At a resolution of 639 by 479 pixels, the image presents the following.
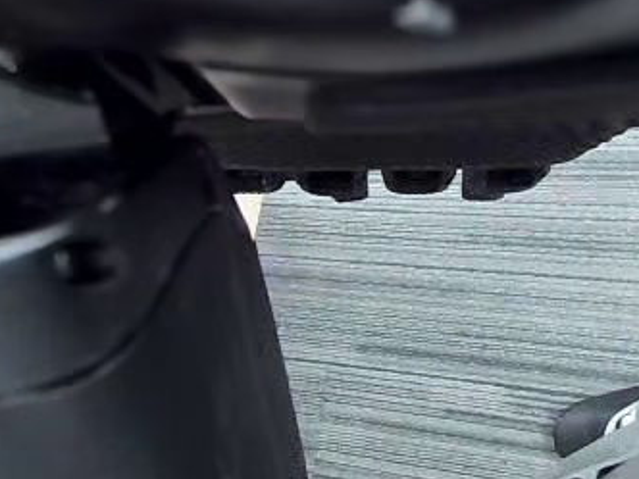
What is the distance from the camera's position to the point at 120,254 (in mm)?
52

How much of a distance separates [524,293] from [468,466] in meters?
0.198

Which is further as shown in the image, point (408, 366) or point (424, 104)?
point (408, 366)

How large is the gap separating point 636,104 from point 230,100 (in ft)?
0.152

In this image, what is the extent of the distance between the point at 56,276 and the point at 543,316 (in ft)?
2.081

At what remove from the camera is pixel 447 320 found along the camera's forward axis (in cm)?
65.2

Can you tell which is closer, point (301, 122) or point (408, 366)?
point (301, 122)

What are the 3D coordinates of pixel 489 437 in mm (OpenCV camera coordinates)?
(183, 212, 603)

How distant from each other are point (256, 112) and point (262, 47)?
12mm

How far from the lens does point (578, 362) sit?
597 mm

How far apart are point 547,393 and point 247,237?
1.984 ft

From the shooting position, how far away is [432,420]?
627 millimetres

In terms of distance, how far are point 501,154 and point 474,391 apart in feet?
1.908

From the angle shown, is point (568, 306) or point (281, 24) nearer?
point (281, 24)

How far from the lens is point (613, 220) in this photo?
0.626 metres

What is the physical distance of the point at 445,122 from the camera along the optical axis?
0.071 m

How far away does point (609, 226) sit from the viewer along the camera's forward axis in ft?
2.054

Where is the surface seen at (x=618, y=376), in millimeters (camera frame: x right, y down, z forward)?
(307, 140, 581)

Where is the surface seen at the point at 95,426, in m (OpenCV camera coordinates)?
(-0.020, 0.017, 0.051)

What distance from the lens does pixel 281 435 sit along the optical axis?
69mm

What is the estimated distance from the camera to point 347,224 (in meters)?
0.724
